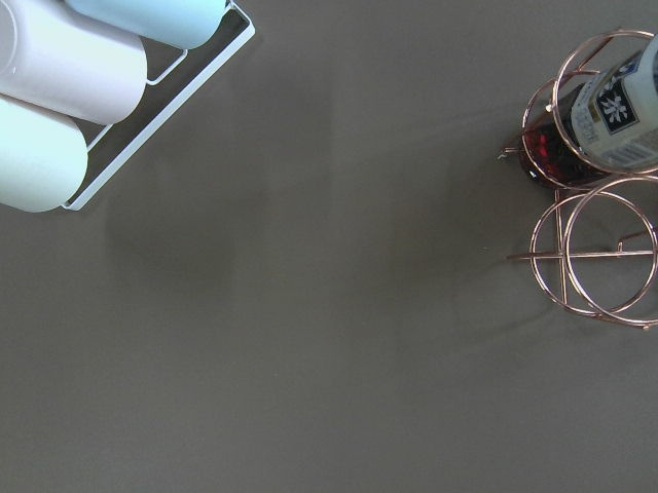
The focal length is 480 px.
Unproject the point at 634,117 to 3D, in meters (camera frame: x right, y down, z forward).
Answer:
(0.147, -0.064, 0.229)

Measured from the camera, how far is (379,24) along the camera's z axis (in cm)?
41.1

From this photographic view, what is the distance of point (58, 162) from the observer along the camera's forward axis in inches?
12.51

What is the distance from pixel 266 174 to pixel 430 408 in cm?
24.0

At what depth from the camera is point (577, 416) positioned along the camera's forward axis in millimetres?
385

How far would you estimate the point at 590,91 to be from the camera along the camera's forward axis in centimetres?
26.8

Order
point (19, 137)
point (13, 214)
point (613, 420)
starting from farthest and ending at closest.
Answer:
point (13, 214) > point (613, 420) > point (19, 137)

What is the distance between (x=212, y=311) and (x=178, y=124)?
0.167 metres

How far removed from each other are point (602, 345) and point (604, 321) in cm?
1.9

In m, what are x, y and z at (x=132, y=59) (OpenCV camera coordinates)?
(-0.132, -0.127, 0.318)

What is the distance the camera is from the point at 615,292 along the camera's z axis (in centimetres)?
38.7

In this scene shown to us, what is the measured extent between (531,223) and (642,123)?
17.3cm

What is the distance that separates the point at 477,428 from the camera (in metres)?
0.391

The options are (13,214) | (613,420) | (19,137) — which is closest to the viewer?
(19,137)

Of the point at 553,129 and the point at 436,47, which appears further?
the point at 436,47

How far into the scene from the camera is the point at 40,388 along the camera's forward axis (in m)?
0.422

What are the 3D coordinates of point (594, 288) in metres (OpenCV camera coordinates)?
(0.216, 0.032, 0.388)

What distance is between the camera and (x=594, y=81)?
27.1 centimetres

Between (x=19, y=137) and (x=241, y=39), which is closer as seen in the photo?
(x=19, y=137)

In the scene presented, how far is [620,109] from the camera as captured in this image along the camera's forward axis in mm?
237

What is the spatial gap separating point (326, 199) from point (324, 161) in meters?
0.033

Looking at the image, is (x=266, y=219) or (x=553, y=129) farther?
(x=266, y=219)

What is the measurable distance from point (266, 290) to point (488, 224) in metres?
0.194
